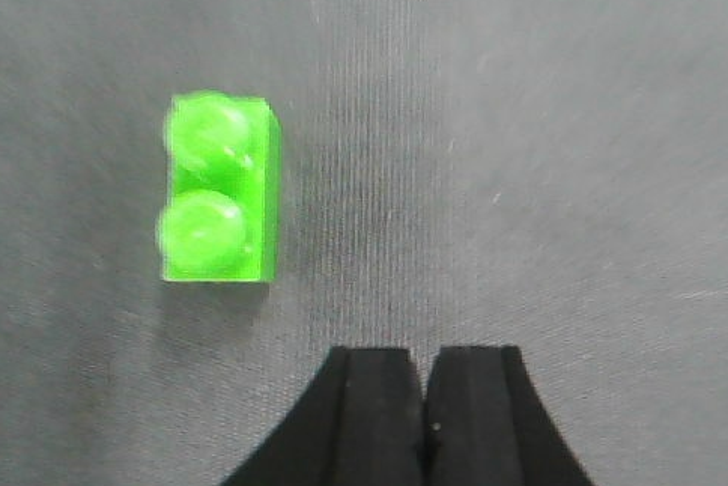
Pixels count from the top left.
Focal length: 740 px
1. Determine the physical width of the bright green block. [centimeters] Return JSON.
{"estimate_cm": 3.8}
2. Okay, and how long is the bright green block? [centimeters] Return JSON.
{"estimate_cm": 6.1}
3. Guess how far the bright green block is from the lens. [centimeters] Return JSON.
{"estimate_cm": 24.3}
